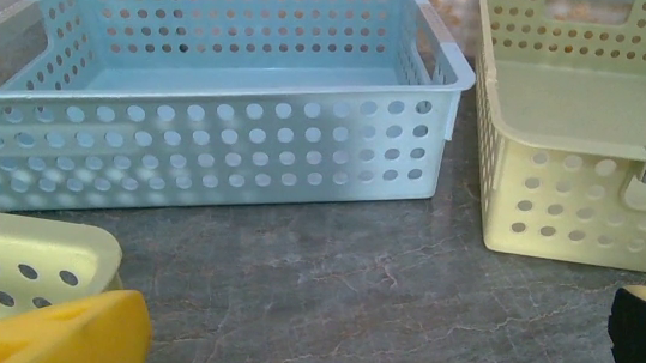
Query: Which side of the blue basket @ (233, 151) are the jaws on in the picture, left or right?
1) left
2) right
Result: 2
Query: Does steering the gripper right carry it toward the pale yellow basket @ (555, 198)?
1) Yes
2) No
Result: 1
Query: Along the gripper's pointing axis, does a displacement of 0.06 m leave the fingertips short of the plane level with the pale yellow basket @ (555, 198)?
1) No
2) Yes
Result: 2
